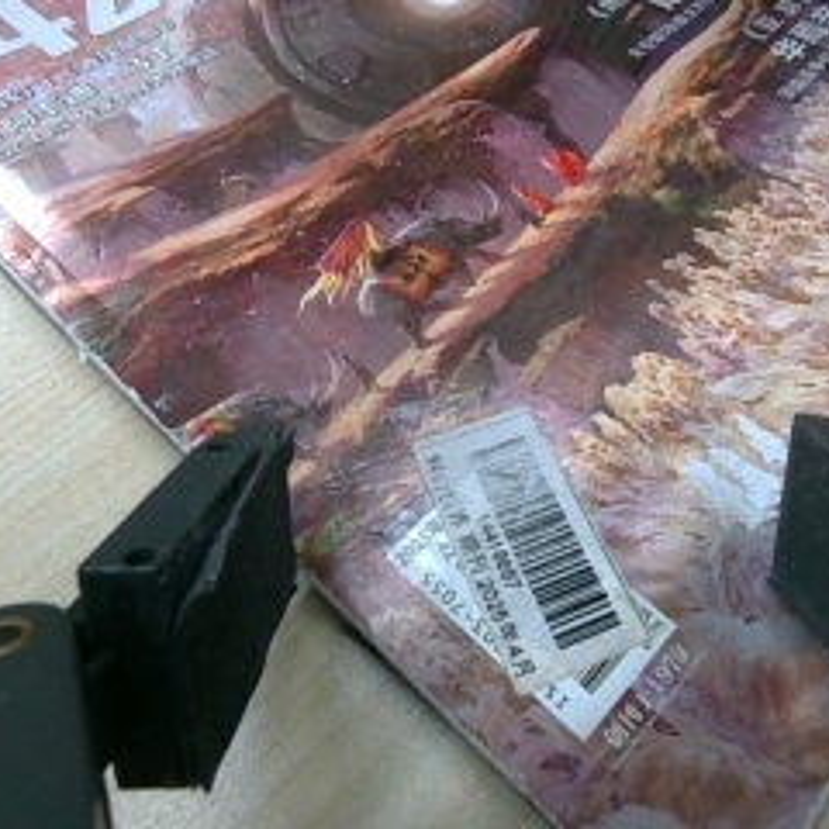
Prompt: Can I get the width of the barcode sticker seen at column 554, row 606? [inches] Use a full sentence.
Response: The barcode sticker seen at column 554, row 606 measures 0.7 in across.

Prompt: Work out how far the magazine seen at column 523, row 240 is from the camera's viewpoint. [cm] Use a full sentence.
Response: Measured from the camera, the magazine seen at column 523, row 240 is 13.7 cm away.

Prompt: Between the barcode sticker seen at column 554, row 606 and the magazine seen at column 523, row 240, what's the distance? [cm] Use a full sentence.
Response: The estimated distance from the magazine seen at column 523, row 240 to the barcode sticker seen at column 554, row 606 is 6.8 cm.

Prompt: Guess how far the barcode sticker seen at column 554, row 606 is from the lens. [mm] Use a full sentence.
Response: The barcode sticker seen at column 554, row 606 is at a depth of 100 mm.

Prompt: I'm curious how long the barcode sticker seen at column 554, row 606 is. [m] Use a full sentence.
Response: Along its longest axis, the barcode sticker seen at column 554, row 606 measures 0.039 m.

